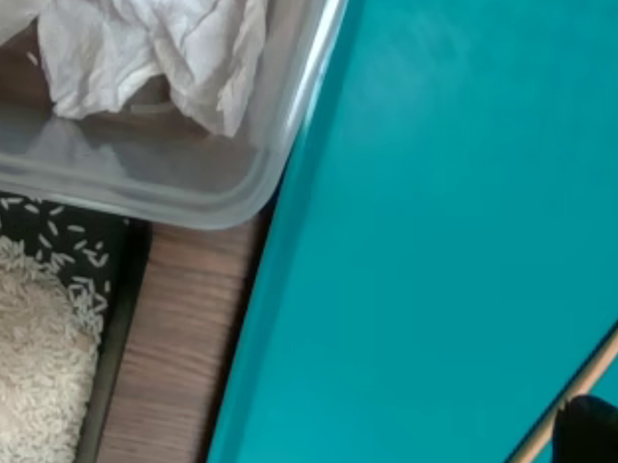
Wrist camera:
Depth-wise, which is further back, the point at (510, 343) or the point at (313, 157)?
The point at (510, 343)
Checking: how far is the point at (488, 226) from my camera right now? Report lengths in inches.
12.0 inches
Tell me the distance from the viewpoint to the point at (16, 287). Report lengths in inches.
10.5 inches
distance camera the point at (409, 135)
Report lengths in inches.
11.2 inches
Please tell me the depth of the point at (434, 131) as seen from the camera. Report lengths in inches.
11.3 inches
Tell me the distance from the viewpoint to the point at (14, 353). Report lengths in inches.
10.8 inches
